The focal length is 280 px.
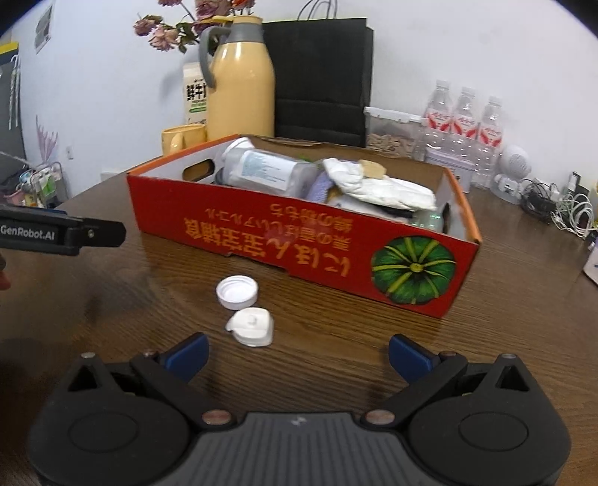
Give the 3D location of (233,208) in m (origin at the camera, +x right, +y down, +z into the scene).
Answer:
(-0.051, -0.048, 0.207)

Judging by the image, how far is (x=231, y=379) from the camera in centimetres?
15.0

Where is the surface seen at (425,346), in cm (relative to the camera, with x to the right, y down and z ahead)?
(8.7, 5.3, 17.4)

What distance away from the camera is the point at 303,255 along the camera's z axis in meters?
0.209

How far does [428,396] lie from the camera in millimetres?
63

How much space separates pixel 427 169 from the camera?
13.01 inches

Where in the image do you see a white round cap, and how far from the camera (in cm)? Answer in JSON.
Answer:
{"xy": [237, 292], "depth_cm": 19.8}

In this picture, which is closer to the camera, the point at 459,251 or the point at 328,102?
the point at 459,251

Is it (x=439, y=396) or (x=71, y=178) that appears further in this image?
(x=71, y=178)

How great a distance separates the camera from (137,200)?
0.823ft

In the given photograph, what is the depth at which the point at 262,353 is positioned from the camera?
16.7 cm

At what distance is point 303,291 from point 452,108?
0.562m

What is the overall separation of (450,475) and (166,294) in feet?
0.712

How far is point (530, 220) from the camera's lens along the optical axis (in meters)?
0.412

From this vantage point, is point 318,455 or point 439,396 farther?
point 439,396

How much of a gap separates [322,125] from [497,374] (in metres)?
0.575

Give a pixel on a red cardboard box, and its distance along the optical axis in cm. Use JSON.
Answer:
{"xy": [299, 235], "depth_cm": 19.9}

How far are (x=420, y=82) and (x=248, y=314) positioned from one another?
63.0 cm

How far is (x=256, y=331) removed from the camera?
16.9 centimetres
